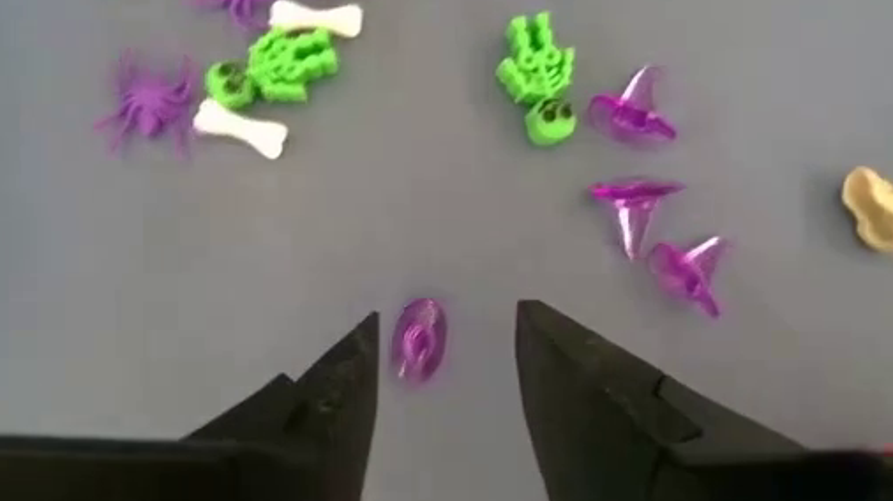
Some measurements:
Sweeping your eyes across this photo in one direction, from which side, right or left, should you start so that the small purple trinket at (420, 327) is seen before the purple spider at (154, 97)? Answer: right
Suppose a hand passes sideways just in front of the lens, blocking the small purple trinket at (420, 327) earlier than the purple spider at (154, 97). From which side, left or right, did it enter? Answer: right
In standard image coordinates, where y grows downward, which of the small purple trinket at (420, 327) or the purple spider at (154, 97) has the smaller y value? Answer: the purple spider
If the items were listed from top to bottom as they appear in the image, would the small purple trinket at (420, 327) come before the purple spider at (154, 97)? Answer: no
